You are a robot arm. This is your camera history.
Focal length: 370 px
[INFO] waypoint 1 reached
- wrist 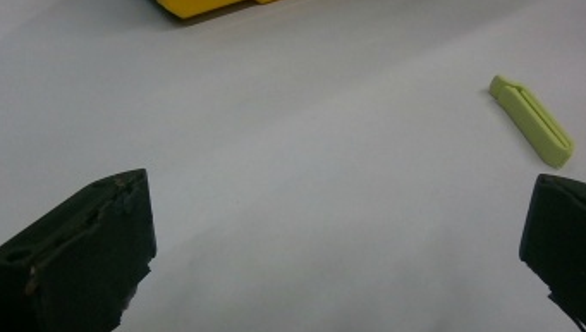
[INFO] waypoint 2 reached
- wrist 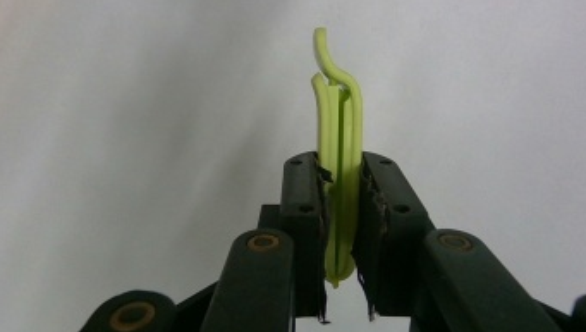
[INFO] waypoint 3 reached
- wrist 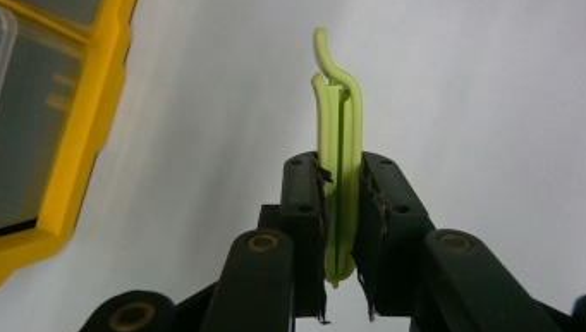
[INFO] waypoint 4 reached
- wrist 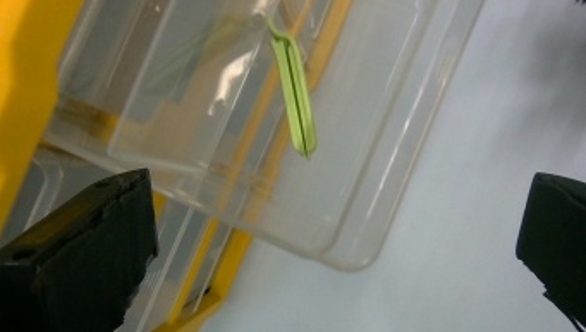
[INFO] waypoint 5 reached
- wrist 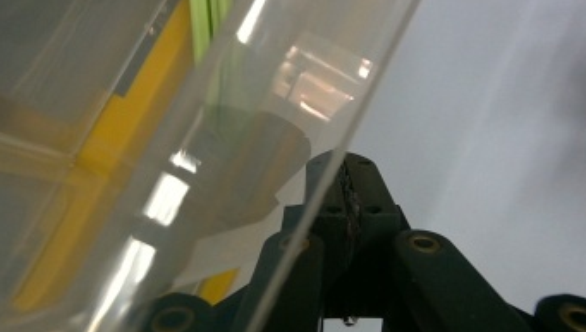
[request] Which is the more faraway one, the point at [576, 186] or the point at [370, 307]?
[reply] The point at [576, 186]
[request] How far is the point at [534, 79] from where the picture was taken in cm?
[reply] 31.9 centimetres
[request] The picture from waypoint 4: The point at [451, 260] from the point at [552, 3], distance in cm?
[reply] 27.5 centimetres
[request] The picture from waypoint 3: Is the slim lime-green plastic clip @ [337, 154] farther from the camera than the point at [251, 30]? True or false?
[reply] False
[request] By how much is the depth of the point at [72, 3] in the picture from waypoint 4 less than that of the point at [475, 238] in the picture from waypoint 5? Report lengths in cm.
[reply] 20.6 centimetres
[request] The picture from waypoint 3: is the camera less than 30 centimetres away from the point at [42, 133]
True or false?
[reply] True
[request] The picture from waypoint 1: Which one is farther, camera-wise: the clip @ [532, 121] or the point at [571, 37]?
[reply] The point at [571, 37]
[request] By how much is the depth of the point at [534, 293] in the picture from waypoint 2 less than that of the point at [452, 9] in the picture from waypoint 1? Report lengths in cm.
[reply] 12.4 centimetres
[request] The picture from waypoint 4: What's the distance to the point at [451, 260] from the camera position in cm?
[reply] 36.1 centimetres
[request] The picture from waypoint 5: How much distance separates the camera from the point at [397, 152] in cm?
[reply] 32.0 centimetres
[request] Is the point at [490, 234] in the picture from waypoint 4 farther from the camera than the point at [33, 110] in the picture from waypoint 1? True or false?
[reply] True
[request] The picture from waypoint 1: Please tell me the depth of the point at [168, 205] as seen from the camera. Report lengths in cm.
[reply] 16.8 centimetres
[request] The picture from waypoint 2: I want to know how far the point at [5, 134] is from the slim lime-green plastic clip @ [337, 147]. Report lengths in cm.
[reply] 16.2 centimetres
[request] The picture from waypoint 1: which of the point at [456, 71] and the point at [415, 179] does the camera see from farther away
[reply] The point at [456, 71]
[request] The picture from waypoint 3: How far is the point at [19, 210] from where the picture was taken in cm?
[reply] 21.9 centimetres
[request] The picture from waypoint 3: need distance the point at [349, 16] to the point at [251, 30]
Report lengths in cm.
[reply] 6.5 centimetres
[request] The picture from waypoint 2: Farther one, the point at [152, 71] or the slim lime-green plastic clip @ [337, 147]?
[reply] The point at [152, 71]
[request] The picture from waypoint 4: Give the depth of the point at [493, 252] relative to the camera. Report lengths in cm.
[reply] 35.6 centimetres
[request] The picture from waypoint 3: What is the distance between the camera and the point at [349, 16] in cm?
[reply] 24.5 centimetres
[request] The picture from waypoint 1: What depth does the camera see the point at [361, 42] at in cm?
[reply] 26.1 centimetres
